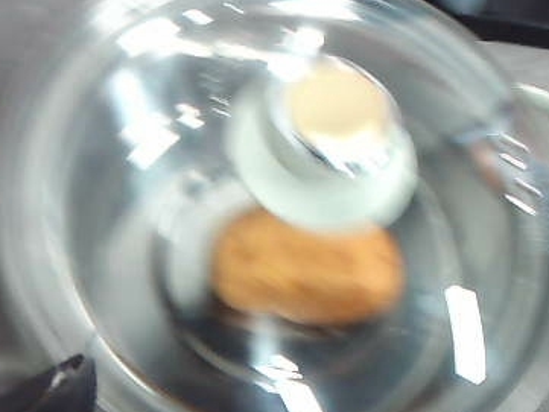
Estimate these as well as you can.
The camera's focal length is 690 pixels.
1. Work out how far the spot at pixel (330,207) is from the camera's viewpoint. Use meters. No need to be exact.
Looks like 0.26 meters.
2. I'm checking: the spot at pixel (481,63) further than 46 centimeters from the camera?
no
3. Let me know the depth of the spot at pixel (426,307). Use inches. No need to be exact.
Its depth is about 15 inches.
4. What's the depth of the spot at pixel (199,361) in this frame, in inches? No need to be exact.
Its depth is about 15 inches.
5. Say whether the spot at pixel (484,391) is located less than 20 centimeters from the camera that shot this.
no
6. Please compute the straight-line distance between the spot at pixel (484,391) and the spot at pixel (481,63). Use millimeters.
Around 161 millimeters.
